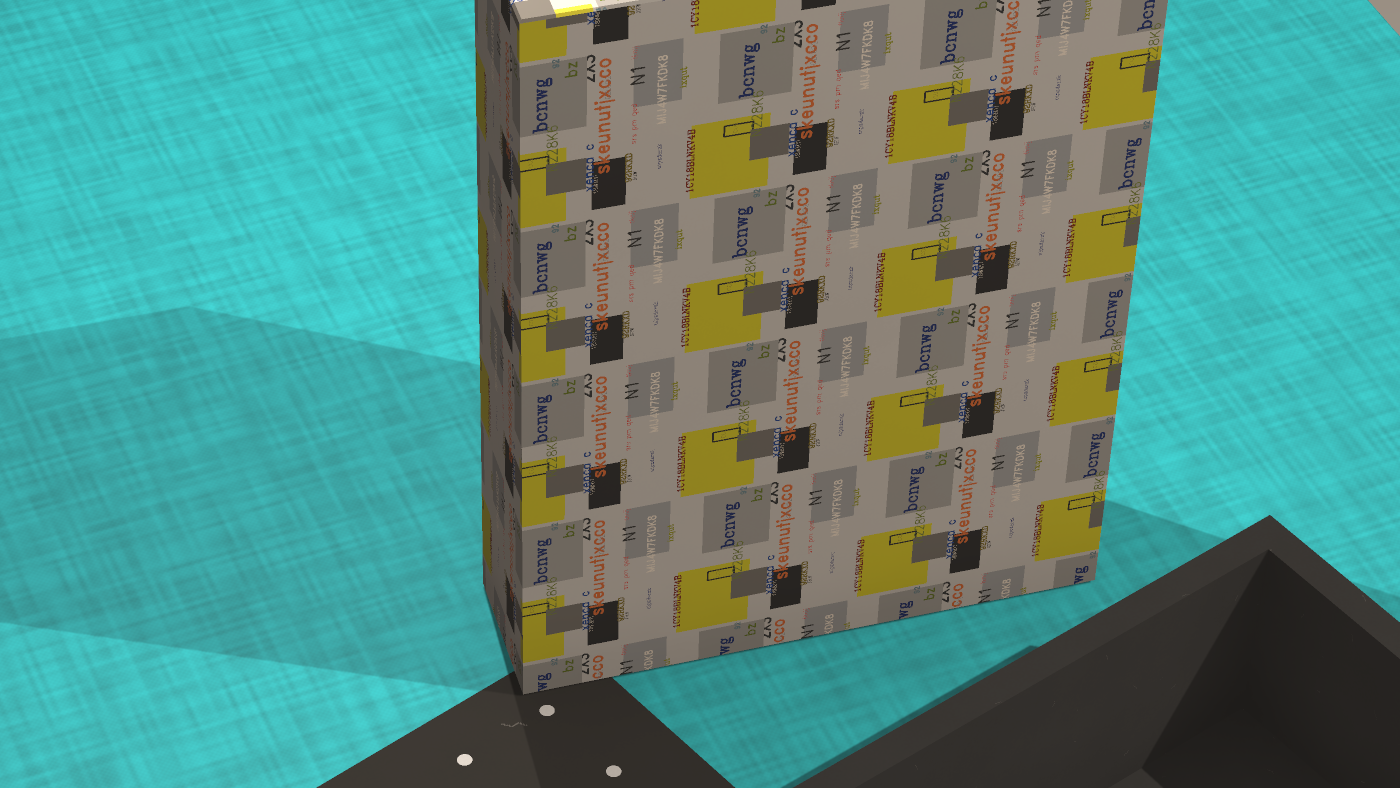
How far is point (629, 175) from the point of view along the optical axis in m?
1.223

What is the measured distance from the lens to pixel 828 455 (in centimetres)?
132.6

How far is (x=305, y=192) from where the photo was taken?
1538mm

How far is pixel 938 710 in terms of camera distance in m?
1.259

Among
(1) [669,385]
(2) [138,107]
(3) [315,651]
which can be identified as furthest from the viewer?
(2) [138,107]

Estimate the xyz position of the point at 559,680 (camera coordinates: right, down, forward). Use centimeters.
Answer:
(-4.5, 9.1, 136.0)

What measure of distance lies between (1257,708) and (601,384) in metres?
0.243

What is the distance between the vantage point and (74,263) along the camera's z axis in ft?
4.944

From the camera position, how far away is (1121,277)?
4.300 ft

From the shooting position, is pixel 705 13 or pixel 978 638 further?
pixel 978 638

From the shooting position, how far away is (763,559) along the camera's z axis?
1350 mm

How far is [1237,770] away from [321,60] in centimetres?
46.8

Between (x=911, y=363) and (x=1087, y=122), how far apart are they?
0.324 feet

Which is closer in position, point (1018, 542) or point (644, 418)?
point (644, 418)

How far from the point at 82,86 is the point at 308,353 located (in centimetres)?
17.1

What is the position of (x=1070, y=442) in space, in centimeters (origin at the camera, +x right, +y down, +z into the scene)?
(11.8, 1.5, 135.5)

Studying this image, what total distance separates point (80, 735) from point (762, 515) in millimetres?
226

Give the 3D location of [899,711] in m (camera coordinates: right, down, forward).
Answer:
(0.064, 0.101, 1.360)

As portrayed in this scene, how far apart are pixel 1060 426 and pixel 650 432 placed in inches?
5.47

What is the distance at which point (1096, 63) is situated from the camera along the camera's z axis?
1247 millimetres

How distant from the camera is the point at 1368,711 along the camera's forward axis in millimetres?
1304

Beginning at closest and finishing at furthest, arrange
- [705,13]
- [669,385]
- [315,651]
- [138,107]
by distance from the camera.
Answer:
[705,13], [669,385], [315,651], [138,107]

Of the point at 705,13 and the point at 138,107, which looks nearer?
the point at 705,13
